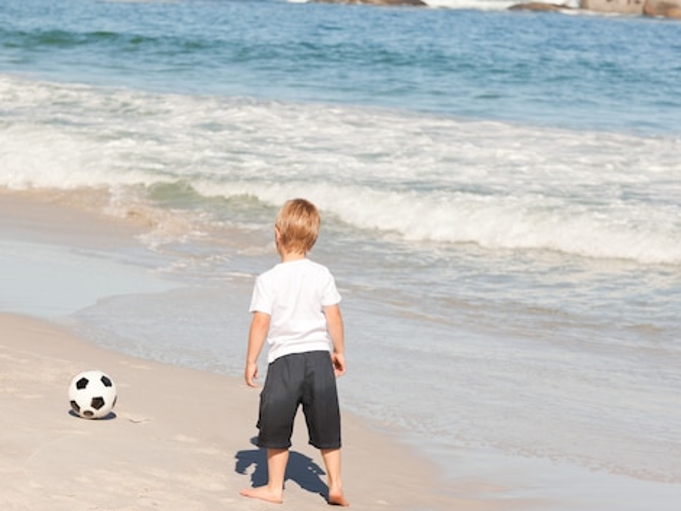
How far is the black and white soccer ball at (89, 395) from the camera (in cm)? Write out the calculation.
Opposite edges: (68, 394), (117, 394)
True size ≈ 22.7 cm
Apparent size = 117 - 68 = 49 px
Focal length ≈ 2650 px
Distance = focal length * true size / apparent size = 2650 * 22.7 / 49 = 1227.7 cm
